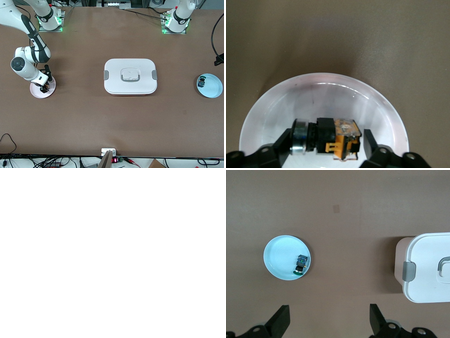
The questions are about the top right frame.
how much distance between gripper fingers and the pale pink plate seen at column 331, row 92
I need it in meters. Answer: 0.051m
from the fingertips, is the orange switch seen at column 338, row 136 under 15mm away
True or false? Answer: false
